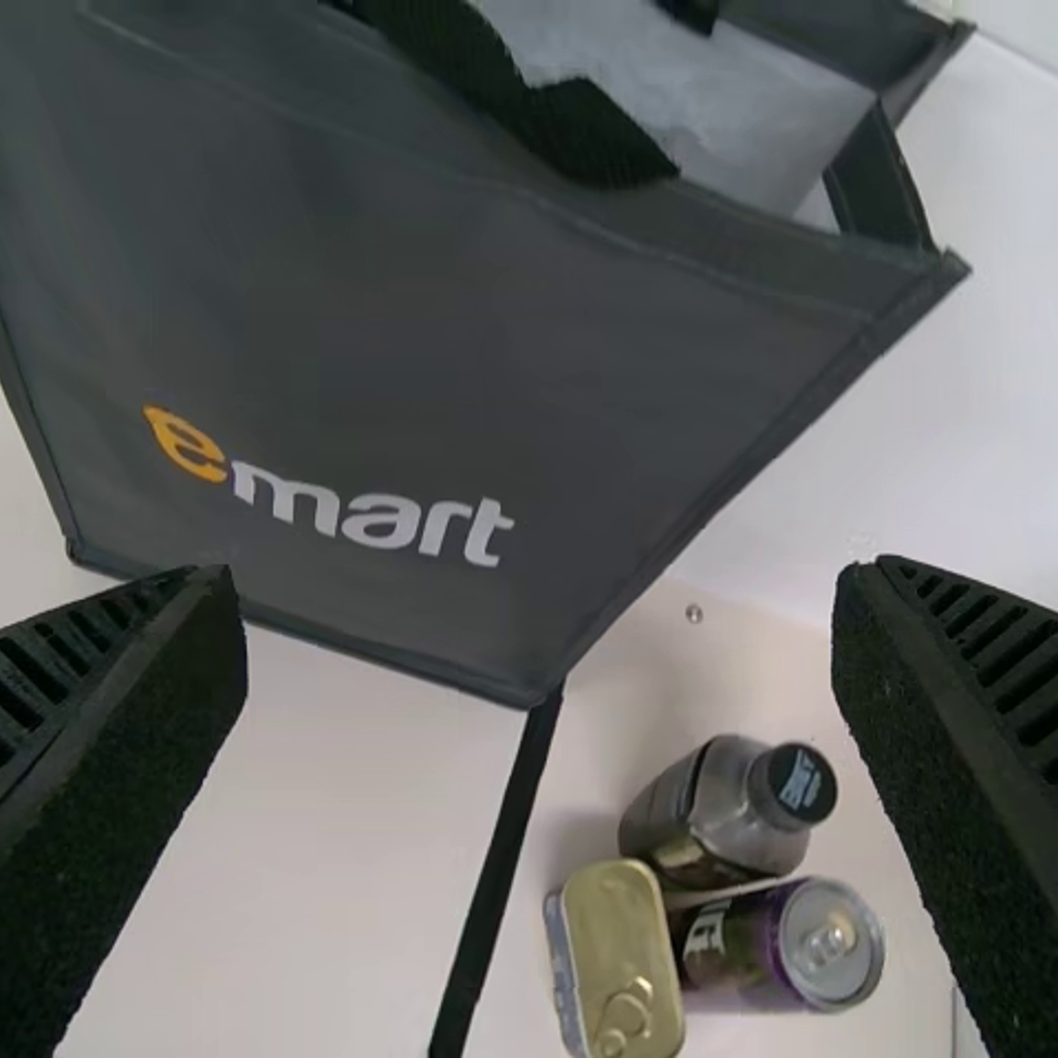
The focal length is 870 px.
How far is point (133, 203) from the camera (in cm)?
24.2
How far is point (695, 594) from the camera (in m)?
0.636
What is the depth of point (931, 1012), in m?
0.548
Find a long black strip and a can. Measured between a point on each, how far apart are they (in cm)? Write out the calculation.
Long black strip: at (499, 869), depth: about 49.8 cm
Can: at (607, 924), depth: about 45.8 cm
Gap in the image plane: about 6.3 cm
Depth gap = 49.8 - 45.8 = 4.0 cm
Total distance = sqrt(gap in the image plane^2 + depth gap^2) = sqrt(6.3^2 + 4.0^2) = 7.5 cm
